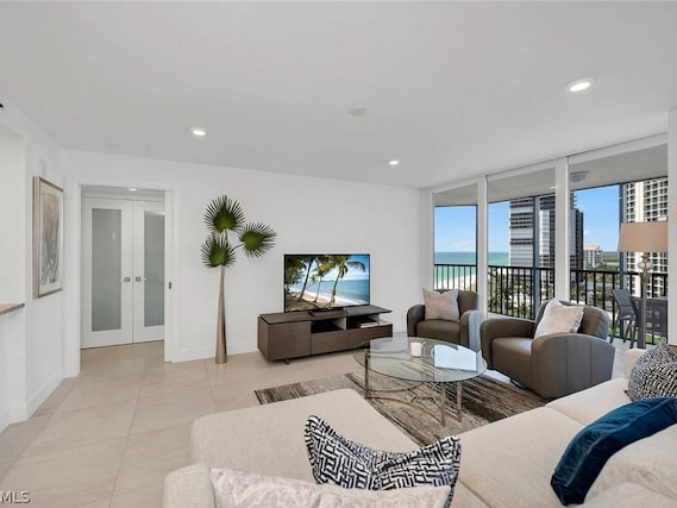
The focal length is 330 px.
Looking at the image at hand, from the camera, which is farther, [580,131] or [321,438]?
[580,131]

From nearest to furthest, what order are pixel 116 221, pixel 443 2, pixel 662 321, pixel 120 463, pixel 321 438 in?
pixel 321 438
pixel 443 2
pixel 120 463
pixel 662 321
pixel 116 221

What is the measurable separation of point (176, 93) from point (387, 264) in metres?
3.86

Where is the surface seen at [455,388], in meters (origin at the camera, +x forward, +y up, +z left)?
(3.07, -1.25, -1.08)

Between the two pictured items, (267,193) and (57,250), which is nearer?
(57,250)

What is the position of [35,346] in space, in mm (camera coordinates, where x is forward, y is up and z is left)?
(2640, -780, 2552)

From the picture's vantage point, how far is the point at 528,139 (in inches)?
122

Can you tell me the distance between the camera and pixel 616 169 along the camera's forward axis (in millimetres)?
3453

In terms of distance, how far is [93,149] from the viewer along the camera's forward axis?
3.28 metres

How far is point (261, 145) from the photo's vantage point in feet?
10.5

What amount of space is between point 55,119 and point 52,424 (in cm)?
237

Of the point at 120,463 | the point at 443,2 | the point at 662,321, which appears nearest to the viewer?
the point at 443,2

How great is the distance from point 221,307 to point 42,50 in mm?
2685

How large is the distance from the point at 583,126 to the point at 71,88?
3.82 meters

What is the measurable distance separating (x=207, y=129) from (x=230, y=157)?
85 cm

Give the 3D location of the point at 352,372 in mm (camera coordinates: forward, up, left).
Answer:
(3471, -1264, -145)

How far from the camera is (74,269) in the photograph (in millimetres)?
3324

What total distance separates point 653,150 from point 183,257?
4.89 m

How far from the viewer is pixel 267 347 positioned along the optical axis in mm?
3654

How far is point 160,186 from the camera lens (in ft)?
12.1

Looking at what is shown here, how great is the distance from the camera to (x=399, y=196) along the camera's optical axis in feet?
17.6

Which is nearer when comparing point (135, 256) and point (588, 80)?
point (588, 80)

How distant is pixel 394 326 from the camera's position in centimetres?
536
